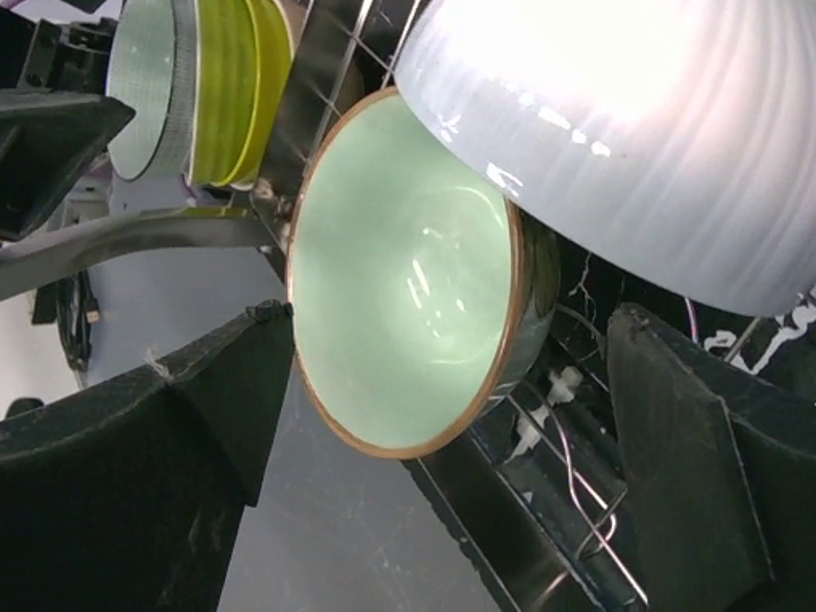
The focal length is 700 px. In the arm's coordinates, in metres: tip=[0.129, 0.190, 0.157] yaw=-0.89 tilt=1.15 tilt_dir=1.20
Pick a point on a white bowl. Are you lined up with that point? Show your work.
White bowl: pixel (624, 73)
Going straight down, the gripper lands at: (761, 294)
Offset right in the image ≈ 0.041 m, ignoring height (the point only appears left of the landing spot because of the viewpoint)
Offset up in the image ≈ 0.046 m
Image right, in the arm's axes = (cos(yaw), sin(yaw)) = (cos(-0.89), sin(-0.89)) = (0.629, -0.777)
Image up, in the arm's axes = (-sin(yaw), cos(yaw)) = (0.777, 0.629)
Move = offset right × image right + offset up × image up = 0.041 × (0.629, -0.777) + 0.046 × (0.777, 0.629) = (0.062, -0.003) m
Target = tip + move = (0.129, 0.190) + (0.062, -0.003) = (0.191, 0.187) m
Distance to move = √(0.062² + (-0.003)²) = 0.062 m
Lined up (within 0.02 m)? 0.062 ≥ 0.02, so no
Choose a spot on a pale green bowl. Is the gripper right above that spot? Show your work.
Pale green bowl: pixel (421, 262)
Going straight down, the gripper lands at: (761, 294)
Offset right in the image ≈ -0.094 m
Offset up in the image ≈ 0.011 m
Image right, in the arm's axes = (cos(yaw), sin(yaw)) = (cos(-0.89), sin(-0.89)) = (0.629, -0.777)
Image up, in the arm's axes = (-sin(yaw), cos(yaw)) = (0.777, 0.629)
Move = offset right × image right + offset up × image up = -0.094 × (0.629, -0.777) + 0.011 × (0.777, 0.629) = (-0.051, 0.080) m
Target = tip + move = (0.129, 0.190) + (-0.051, 0.080) = (0.078, 0.270) m
Distance to move = √((-0.051)² + 0.080²) = 0.095 m
Lined up (within 0.02 m)? 0.095 ≥ 0.02, so no
